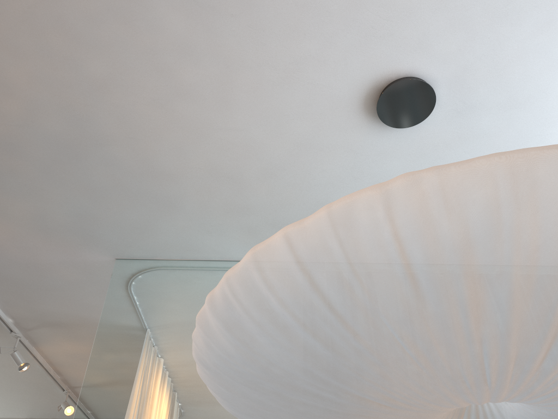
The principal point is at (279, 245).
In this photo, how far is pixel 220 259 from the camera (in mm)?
2895

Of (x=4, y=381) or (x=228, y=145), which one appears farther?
(x=4, y=381)

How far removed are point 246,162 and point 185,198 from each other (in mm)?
414

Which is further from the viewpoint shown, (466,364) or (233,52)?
(233,52)

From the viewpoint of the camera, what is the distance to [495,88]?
1.96 meters

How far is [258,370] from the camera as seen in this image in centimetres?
104

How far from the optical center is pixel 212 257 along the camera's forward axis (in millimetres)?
2876

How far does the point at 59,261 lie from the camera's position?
2.92 m

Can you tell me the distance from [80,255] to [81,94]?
1.17 m

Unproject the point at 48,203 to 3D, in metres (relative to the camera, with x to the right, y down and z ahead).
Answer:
(-1.20, -0.22, 2.52)

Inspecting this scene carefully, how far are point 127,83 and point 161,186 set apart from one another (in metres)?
0.59

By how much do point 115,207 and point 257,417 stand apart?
5.39 feet

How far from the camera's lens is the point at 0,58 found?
1.87m

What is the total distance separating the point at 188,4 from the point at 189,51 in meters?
0.18

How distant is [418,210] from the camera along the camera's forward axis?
74 cm

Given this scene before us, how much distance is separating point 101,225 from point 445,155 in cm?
183

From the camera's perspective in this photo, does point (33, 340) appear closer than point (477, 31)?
No

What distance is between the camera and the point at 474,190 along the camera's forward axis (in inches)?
28.3

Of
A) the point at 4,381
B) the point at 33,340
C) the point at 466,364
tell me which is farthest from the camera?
the point at 4,381

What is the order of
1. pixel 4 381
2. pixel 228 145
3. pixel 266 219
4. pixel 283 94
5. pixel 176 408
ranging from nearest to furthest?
pixel 283 94 → pixel 228 145 → pixel 176 408 → pixel 266 219 → pixel 4 381

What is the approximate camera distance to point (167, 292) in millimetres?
2755

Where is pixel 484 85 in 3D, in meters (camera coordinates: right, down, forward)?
(0.83, -0.65, 1.95)

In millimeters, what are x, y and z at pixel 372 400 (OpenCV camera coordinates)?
(203, 333, 1039)
